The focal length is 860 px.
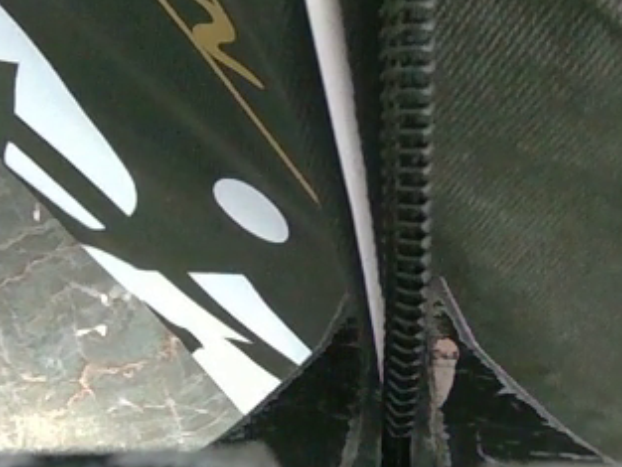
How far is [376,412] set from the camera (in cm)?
8.9

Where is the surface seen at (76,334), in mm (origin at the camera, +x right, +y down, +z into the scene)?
(-73, 32, 285)

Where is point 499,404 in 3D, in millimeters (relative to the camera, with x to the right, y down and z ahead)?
(20, 18, 89)

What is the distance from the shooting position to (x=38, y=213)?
0.903 ft

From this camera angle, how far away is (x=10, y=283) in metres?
0.273

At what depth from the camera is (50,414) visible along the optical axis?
0.283 m

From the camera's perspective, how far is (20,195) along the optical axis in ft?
0.890

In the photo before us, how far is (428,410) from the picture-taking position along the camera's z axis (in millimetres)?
88

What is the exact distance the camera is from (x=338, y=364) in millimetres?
103

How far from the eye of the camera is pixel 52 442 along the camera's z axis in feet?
0.935

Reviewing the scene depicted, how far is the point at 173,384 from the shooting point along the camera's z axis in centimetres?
30.6
